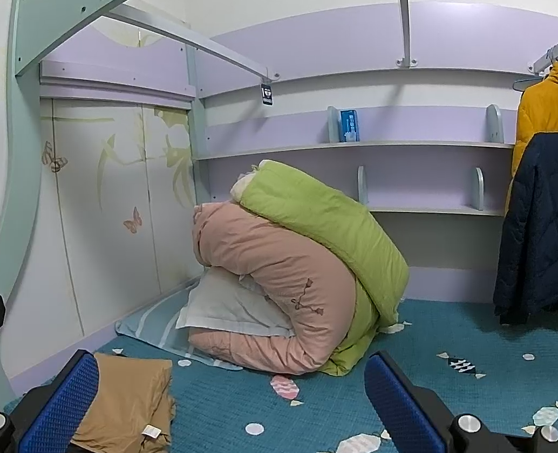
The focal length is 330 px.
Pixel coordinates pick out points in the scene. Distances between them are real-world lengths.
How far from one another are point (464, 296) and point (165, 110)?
1.448m

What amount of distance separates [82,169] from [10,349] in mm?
607

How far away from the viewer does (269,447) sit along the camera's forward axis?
1.942 ft

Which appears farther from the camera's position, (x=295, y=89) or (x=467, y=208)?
(x=295, y=89)

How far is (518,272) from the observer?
837 millimetres

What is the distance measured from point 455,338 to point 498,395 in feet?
1.038

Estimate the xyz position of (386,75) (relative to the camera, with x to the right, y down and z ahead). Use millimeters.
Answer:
(437, -596, 1184)

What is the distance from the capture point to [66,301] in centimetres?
86.5

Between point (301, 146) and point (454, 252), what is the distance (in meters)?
0.723

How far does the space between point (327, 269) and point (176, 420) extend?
0.534 meters

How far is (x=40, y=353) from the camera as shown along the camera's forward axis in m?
0.754

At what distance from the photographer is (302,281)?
842 millimetres

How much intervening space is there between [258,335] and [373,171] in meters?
0.741

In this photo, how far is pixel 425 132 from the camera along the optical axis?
115.9cm

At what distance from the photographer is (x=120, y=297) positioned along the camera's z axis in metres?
1.082

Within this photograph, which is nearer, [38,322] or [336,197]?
[38,322]

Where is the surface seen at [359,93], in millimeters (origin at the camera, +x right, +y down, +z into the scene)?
(331, -529, 1237)

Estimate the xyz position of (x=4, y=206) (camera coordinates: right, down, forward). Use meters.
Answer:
(-0.713, -0.075, 0.665)

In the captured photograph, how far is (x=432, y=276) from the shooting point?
1.244 m

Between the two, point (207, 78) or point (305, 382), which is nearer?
point (305, 382)

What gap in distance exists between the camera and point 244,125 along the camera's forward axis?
1.431 metres

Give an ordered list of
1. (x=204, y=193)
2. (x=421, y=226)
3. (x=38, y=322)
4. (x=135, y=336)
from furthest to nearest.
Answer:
1. (x=204, y=193)
2. (x=421, y=226)
3. (x=135, y=336)
4. (x=38, y=322)

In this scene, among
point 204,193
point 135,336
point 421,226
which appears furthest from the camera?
point 204,193
